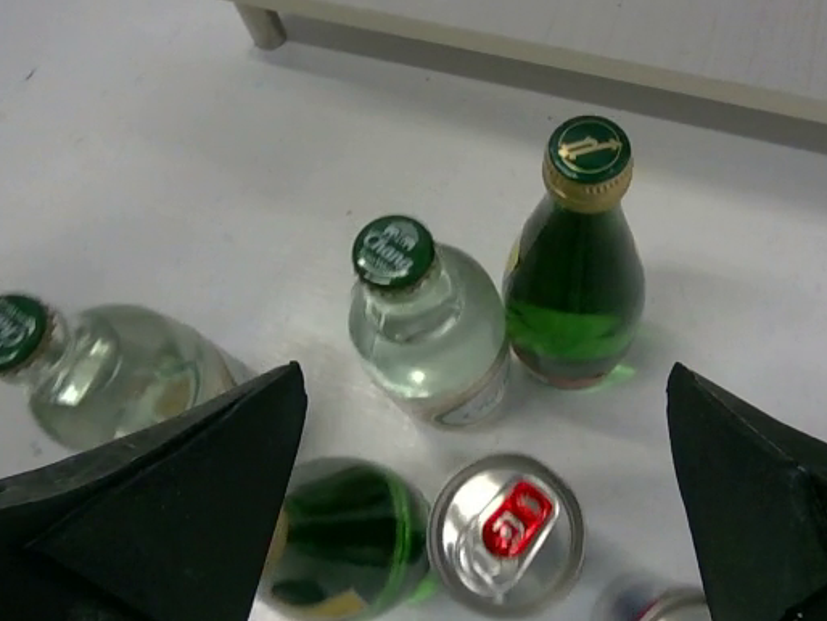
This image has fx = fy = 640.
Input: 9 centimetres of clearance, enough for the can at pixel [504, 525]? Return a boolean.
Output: True
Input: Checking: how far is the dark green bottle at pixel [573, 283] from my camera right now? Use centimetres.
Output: I'd say 24.4 centimetres.
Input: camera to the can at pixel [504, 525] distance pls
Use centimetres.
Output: Roughly 20.4 centimetres.
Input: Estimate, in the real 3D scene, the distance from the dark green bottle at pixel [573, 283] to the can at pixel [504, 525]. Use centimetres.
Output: Straight line: 9.2 centimetres.
